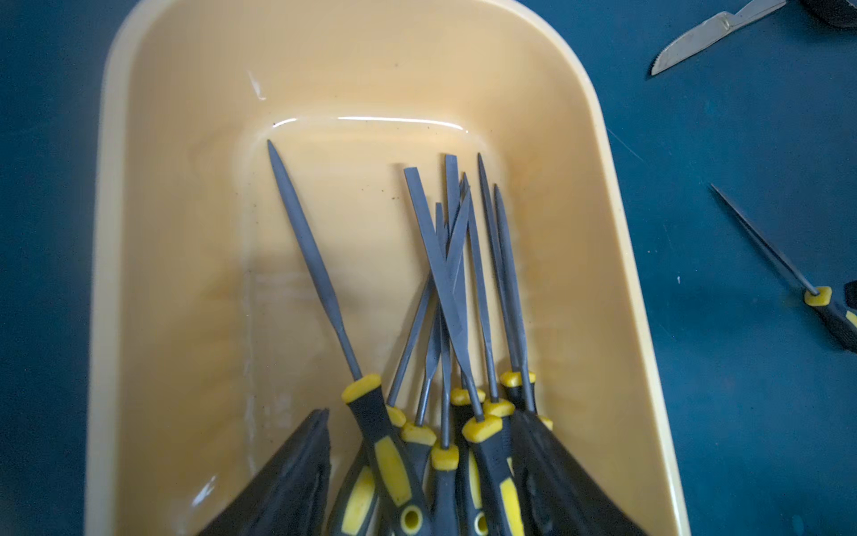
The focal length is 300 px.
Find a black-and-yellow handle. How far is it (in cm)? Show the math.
Location: (403, 507)
Opposite edges: (369, 464), (406, 452)
Size in pixels = √((406 - 369)² + (464 - 452)²) = 39 px
Physical size ≈ 1.5 cm
Distance from the camera = focal length × physical size / size in pixels = 300 × 1.5 / 39 = 11.5 cm
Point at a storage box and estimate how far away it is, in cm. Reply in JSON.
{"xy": [376, 86], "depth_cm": 14.9}
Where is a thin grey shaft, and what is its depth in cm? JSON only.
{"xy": [310, 252], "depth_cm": 14.1}
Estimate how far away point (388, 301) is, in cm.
14.9
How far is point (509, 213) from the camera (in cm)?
16.8
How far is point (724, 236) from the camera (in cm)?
22.3
